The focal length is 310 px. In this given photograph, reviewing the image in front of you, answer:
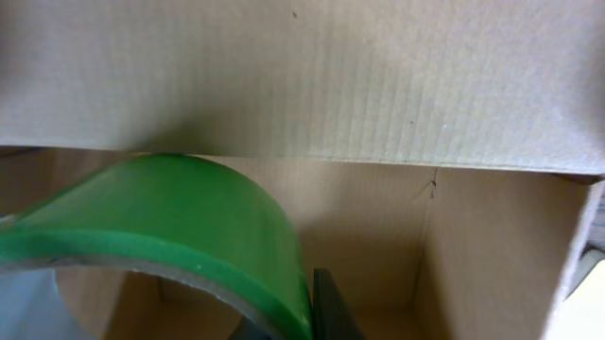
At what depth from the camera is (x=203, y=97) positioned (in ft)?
0.272

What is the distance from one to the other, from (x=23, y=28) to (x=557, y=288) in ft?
0.581

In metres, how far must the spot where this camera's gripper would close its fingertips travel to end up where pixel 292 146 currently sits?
0.042

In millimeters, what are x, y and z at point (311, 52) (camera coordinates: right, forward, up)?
(3, 78, 30)

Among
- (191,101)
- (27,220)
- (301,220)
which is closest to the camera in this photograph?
(27,220)

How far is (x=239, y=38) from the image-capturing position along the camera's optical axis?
77 mm

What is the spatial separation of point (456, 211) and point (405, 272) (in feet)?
0.232

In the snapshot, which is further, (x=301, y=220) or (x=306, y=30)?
(x=301, y=220)

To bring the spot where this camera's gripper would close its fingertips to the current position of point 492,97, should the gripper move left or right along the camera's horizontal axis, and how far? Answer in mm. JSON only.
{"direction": "right", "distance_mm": 53}

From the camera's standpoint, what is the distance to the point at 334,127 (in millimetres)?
87

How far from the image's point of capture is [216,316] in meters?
0.208

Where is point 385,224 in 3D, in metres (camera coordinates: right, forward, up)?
(0.058, 0.207, -0.037)

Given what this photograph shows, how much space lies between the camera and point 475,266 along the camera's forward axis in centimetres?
15.2

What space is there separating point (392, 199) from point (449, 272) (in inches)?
2.11

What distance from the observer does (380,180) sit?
7.77 inches

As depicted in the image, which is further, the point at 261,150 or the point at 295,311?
the point at 261,150

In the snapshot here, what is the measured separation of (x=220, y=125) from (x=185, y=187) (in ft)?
0.066

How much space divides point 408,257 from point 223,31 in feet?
0.637

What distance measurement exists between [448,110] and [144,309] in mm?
206

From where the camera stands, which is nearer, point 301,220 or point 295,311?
point 295,311

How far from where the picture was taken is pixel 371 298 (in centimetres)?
22.5

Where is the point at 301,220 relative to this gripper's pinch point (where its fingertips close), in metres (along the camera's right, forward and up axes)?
(0.001, 0.110, 0.001)

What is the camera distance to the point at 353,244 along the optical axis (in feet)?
0.693

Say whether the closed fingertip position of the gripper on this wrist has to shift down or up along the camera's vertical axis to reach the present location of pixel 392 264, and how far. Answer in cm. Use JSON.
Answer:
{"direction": "down", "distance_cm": 3.3}

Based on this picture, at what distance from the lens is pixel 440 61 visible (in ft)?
0.261

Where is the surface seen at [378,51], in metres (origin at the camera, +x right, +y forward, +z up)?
(0.020, 0.078, 0.030)

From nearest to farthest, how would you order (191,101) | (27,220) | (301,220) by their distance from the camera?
1. (27,220)
2. (191,101)
3. (301,220)
